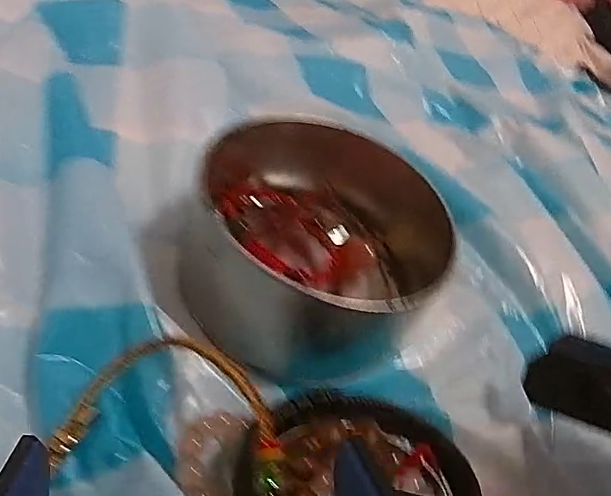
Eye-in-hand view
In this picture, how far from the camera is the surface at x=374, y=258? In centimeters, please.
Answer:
22 centimeters from the camera.
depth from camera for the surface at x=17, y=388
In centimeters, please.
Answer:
14 centimeters, roughly.
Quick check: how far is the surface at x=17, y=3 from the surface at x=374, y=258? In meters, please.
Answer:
0.24 meters or so.
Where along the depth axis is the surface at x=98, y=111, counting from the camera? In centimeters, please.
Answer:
Maybe 23 centimeters.
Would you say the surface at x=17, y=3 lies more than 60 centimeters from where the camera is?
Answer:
Nope.
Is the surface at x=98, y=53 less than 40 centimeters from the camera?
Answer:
Yep.
